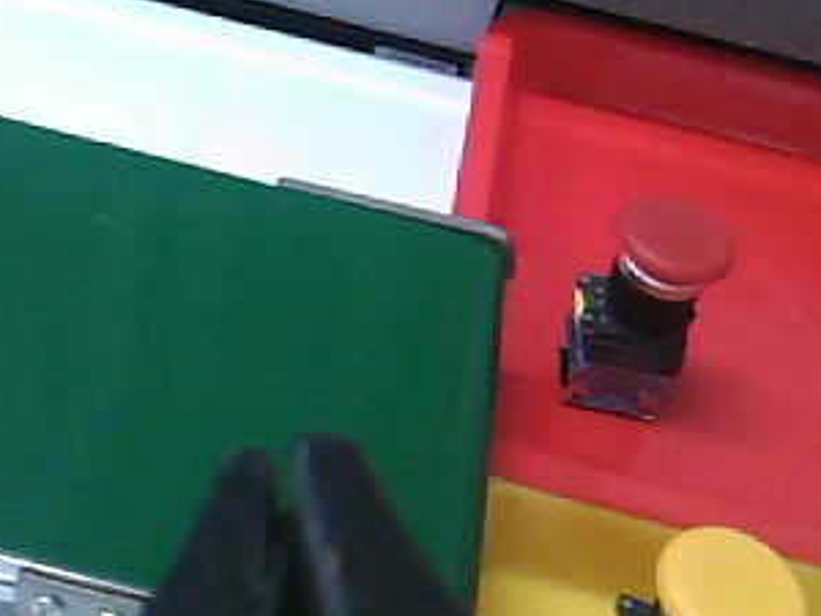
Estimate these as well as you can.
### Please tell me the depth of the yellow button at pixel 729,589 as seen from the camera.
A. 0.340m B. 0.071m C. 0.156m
A

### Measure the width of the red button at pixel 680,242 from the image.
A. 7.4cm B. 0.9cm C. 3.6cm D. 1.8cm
C

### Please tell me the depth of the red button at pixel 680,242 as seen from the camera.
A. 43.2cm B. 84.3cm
A

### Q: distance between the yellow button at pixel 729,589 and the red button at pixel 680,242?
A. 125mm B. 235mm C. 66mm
A

